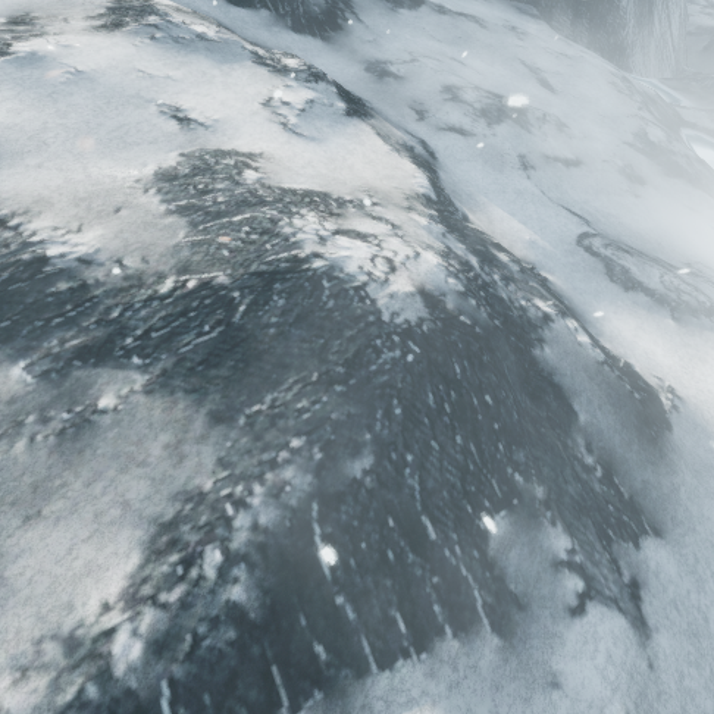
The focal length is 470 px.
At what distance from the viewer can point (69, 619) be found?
1.63m

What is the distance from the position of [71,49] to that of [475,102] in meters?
5.36

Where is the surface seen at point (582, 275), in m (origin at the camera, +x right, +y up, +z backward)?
(2.24, 0.83, -4.87)

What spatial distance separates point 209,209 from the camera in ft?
9.39

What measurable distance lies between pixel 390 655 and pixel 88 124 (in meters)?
4.00

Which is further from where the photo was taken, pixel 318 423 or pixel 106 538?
pixel 318 423

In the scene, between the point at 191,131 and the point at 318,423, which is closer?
the point at 318,423

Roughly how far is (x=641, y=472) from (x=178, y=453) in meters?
2.69

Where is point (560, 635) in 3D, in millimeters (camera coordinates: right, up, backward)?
(907, -1251, -2267)

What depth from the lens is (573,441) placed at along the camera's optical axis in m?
2.84

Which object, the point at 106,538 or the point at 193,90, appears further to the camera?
the point at 193,90

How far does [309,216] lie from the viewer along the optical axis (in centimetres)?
288

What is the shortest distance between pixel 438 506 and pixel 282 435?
0.78 metres

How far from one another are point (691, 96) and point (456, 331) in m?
19.6

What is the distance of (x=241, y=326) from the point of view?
2301 mm

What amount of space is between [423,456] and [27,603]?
5.43 feet

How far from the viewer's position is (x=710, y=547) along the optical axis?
117 inches

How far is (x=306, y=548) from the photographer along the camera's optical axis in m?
1.95

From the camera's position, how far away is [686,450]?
3468 millimetres

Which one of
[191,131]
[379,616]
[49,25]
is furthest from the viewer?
[49,25]

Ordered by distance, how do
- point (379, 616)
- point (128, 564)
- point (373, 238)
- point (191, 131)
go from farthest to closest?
point (191, 131), point (373, 238), point (379, 616), point (128, 564)

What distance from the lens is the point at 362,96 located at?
5950 millimetres

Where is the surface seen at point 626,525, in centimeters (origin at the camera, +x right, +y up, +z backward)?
(146, -91, -274)
